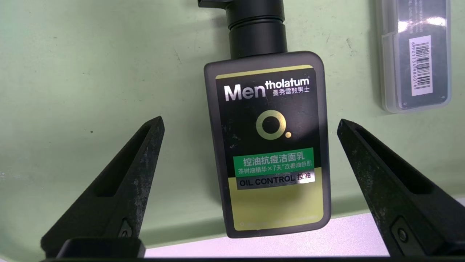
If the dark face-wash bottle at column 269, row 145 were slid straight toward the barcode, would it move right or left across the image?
right
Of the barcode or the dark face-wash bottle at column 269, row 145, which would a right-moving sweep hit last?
the barcode
